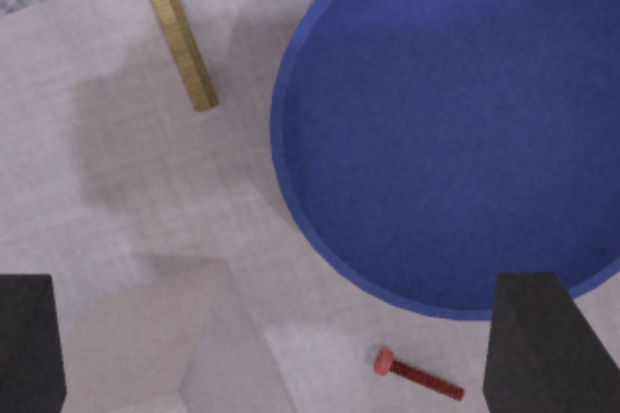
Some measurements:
wrist frame vert delta from the gripper axis to the bolt at (414, 374) (mm; count up as positive) ... -76
the bolt at (414, 374) side relative to gripper (left/right) ... right
L/R offset from the jaws to the bowl at (484, 114) (mm; use signs: + is right) ... 53
gripper advance to level with the bowl at (484, 114) (mm) ... 91
TCP lateral offset to point (179, 163) (mm; use signs: + is right) ... -26
lens-to-bolt at (414, 374) distance (mm) ... 232
